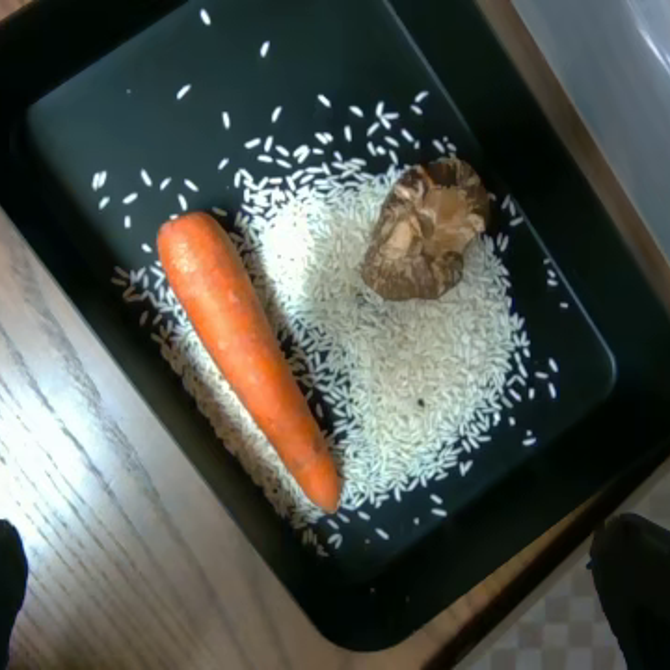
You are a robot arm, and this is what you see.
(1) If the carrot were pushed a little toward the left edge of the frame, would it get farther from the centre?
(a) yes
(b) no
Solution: a
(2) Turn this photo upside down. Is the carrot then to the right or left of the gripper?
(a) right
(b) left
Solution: a
